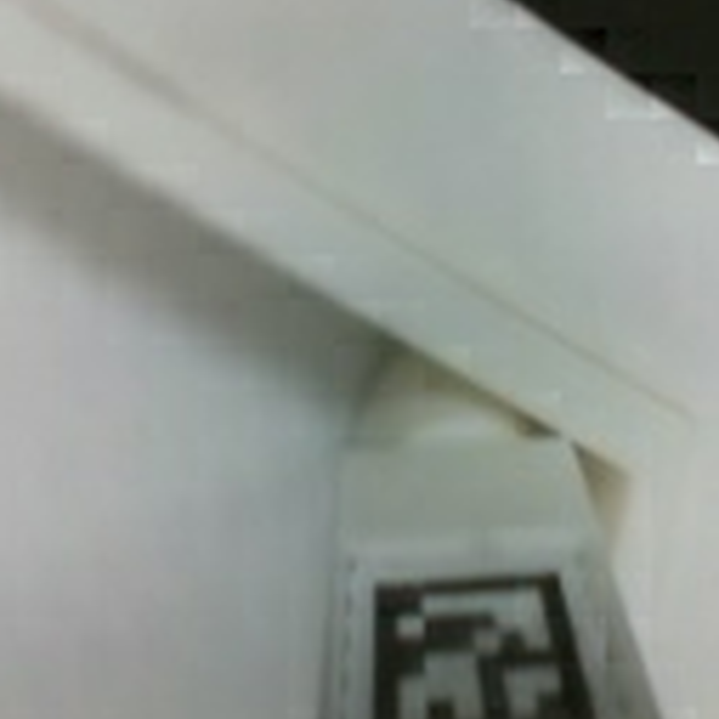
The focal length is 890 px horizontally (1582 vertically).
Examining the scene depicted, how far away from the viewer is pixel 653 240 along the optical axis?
115 mm

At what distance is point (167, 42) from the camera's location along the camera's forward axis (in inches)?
4.40

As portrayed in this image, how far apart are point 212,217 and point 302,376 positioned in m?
0.033

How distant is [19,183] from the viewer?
0.141m

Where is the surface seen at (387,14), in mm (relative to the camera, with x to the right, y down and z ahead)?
(4, -24, 111)

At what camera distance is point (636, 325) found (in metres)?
0.116

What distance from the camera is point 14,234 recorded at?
142 mm

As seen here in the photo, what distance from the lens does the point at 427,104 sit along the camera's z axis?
11.2cm

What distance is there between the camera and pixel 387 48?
0.111m

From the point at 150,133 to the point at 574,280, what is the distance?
5.5cm

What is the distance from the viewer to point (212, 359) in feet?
0.472

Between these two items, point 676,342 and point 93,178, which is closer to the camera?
point 676,342

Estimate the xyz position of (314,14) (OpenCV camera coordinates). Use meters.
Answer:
(-0.005, -0.024, 0.111)

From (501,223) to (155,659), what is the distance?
0.074 m

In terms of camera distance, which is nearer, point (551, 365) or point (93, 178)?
point (551, 365)

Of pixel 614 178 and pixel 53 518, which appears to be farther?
pixel 53 518

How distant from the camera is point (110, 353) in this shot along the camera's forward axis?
144mm

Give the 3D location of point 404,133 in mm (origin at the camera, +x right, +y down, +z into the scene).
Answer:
(6, -16, 113)

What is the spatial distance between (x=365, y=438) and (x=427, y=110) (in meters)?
0.035

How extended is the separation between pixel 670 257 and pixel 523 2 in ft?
0.120
